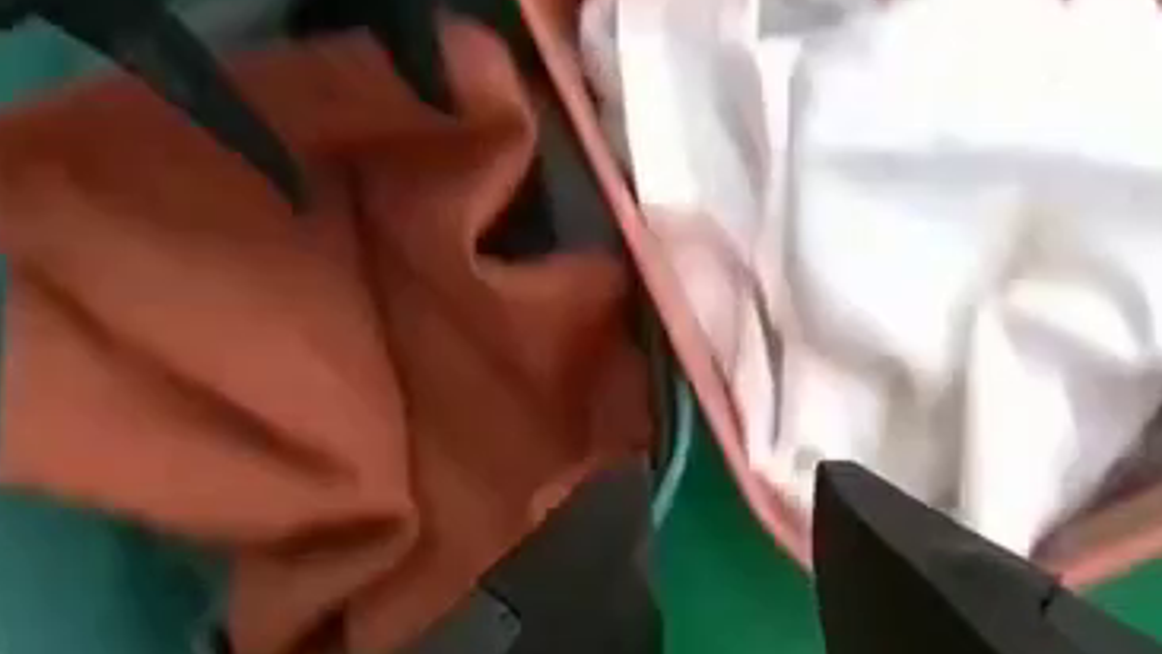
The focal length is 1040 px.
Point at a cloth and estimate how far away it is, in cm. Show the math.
Pixel: (309, 385)
Edge pixels: (0, 407), (626, 303)
Size in the image = √((626 − 0)² + (407 − 303)²) = 635 px
True size ≈ 15.2 cm
Depth = focal length × true size ÷ size in the image = 1040 × 15.2 ÷ 635 = 24.9 cm
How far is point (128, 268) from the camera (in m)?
0.255
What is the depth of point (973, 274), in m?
0.229
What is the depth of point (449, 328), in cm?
28.7
